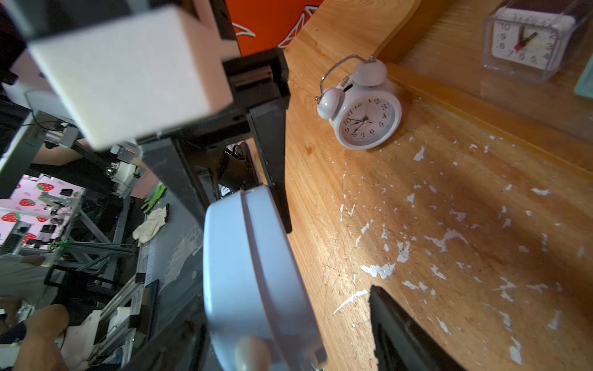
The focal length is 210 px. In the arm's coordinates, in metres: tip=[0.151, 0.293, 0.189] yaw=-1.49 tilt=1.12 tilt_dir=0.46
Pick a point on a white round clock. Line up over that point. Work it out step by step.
White round clock: pixel (361, 107)
Where the gripper would land: (291, 299)
Gap right in the image ≈ 0.026 m
Gap up in the image ≈ 0.188 m
Image right, in the arm's axes = (cos(yaw), sin(yaw)) = (cos(-1.49), sin(-1.49)) = (0.081, -0.997)
Image up, in the arm's axes = (-sin(yaw), cos(yaw)) = (0.997, 0.081)
Move = gap right * image right + gap up * image up = 0.026 * (0.081, -0.997) + 0.188 * (0.997, 0.081) = (0.190, -0.011) m
New position = tip + move = (0.151, 0.293) + (0.190, -0.011) = (0.341, 0.282) m
Length of the move = sqrt(0.190^2 + (-0.011)^2) = 0.190 m
Lined up already (within 0.02 m)? 0.190 >= 0.02, so no
